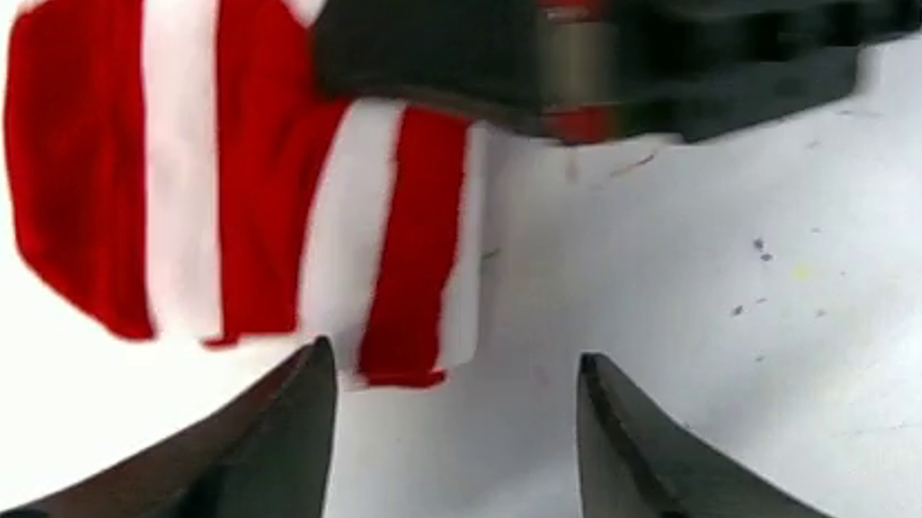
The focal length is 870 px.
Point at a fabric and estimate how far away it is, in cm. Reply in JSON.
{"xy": [200, 200], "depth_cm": 19.1}
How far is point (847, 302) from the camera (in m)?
0.218
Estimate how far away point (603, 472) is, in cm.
11.6
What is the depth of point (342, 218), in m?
0.191
